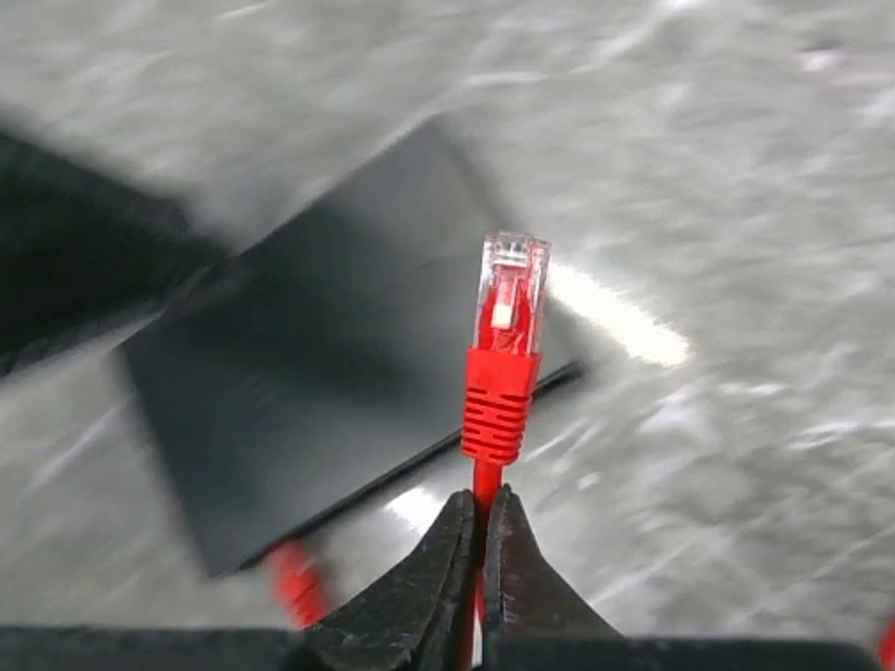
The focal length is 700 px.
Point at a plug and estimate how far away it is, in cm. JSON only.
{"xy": [507, 339], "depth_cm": 13.2}
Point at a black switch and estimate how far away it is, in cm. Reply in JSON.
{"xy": [337, 356], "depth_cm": 24.3}
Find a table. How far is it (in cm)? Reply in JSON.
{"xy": [782, 232], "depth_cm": 22.8}
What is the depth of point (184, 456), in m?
0.260
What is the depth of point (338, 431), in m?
0.242
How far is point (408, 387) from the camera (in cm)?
23.5
